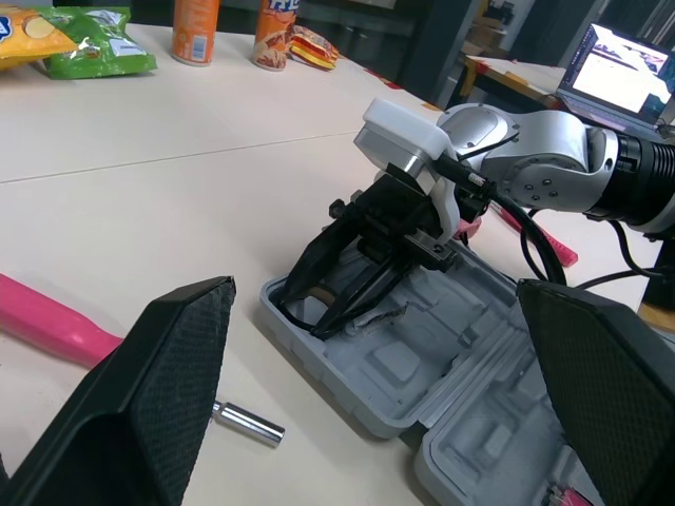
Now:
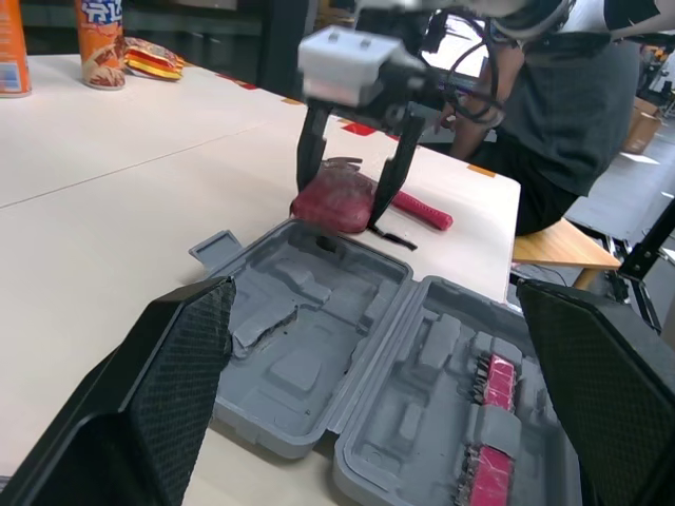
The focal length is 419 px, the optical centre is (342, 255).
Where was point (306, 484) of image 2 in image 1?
[387, 464]
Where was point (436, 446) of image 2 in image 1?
[518, 472]
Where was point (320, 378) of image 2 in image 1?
[417, 374]
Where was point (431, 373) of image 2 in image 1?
[527, 403]
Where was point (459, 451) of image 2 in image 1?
[541, 486]
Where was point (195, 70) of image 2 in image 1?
[347, 62]
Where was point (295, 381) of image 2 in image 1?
[395, 369]
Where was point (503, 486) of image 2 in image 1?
out of view
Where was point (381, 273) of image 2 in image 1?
[493, 293]
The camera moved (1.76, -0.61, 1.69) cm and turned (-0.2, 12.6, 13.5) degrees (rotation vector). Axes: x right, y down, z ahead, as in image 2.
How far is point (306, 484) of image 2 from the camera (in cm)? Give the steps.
In image 1: (387, 464)
Lens distortion: small
With the camera's turn undone = (387, 464) rotated by (0.2, -12.6, -13.5) degrees = (342, 454)
Parallax in x = 342 - 306 = 36 px
Pixels from centre = 342 - 342 = 0 px
Depth = (focal length * move right - pixels from centre * move ahead) / parallax = (419 * 1.76 - 0 * 1.69) / 36 = (737.44 - 0) / 36 = 737.44 / 36 = 20.5 cm
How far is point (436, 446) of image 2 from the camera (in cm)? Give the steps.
In image 1: (518, 472)
Lens distortion: small
With the camera's turn undone = (518, 472) rotated by (0.2, -12.6, -13.5) degrees = (459, 421)
Parallax in y = 421 - 446 = -25 px
Pixels from centre = 421 - 255 = 166 px
Depth = (focal length * move down - pixels from centre * move ahead) / parallax = (419 * (-0.61) - 166 * 1.69) / (-25) = (-255.59 - 280.54) / (-25) = -536.13 / (-25) = 21.4 cm
